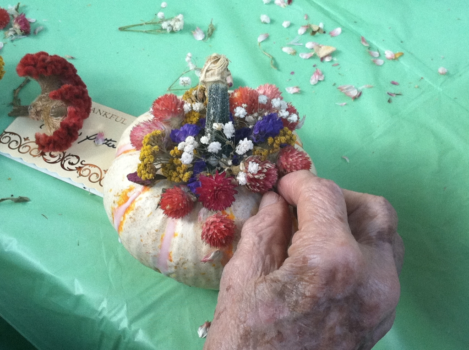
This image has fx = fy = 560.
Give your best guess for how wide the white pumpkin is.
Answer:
Approximately 12.8 cm.
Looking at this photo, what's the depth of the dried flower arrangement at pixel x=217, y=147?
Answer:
The depth is 31.4 cm.
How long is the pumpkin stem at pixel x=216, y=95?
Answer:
5.0 cm, roughly.
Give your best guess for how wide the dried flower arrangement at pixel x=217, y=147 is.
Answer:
Looks like 9.7 cm.
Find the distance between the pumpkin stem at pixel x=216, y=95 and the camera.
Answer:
About 32.0 cm.
